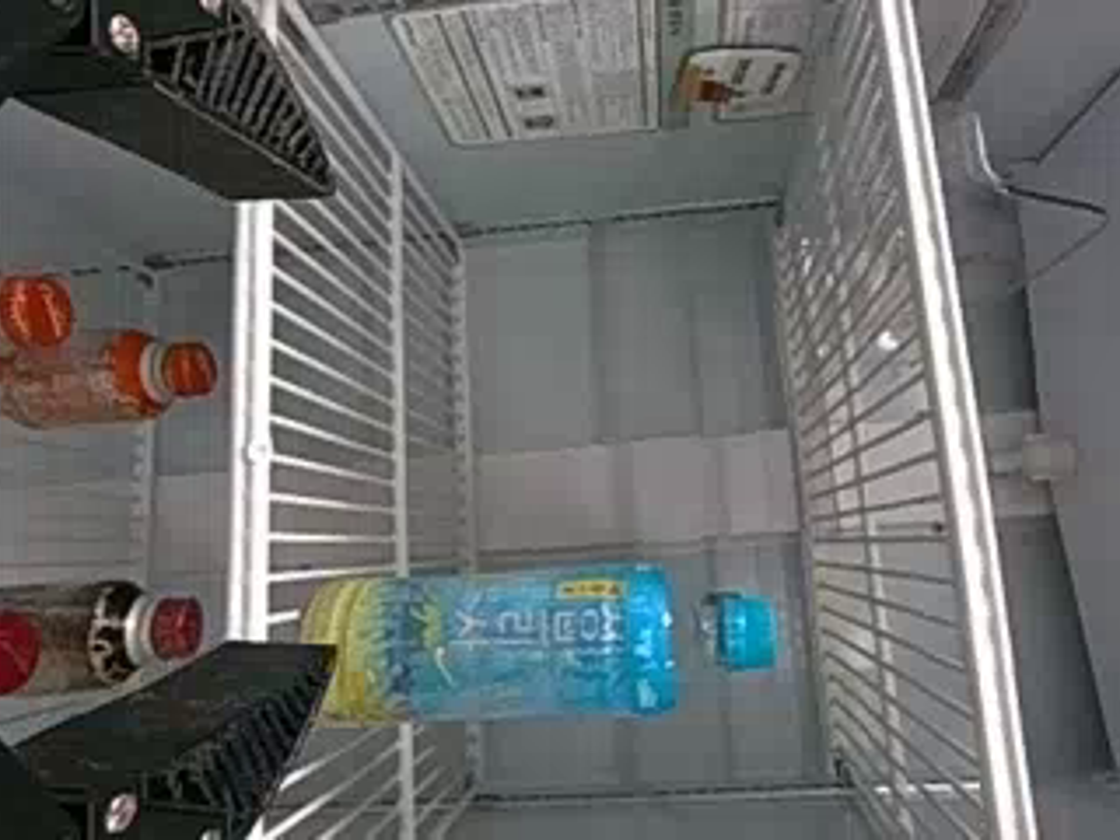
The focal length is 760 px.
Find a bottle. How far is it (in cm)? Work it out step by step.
Position in the image: (64, 638)
Opposite edges: (82, 587), (88, 688)
Size in the image = sqrt((88 - 82)^2 + (688 - 587)^2) = 101 px
True size ≈ 6.2 cm
Distance = focal length * true size / size in the image = 760 * 6.2 / 101 = 46.7 cm
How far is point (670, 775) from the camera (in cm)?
60.9
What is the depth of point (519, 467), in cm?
64.2
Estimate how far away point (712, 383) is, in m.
0.655
